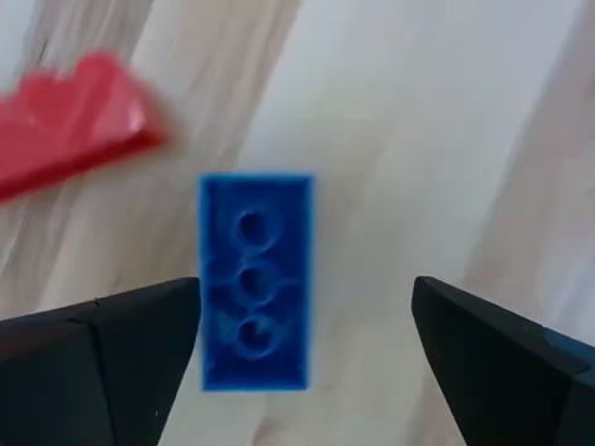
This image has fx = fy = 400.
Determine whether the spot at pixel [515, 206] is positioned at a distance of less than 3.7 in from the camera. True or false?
False

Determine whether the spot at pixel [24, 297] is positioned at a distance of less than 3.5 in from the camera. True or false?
False

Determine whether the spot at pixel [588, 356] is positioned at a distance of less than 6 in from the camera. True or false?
True

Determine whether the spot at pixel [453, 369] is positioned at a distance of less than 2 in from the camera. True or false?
False

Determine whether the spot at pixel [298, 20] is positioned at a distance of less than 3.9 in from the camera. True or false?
False

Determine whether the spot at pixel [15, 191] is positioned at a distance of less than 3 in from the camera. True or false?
False

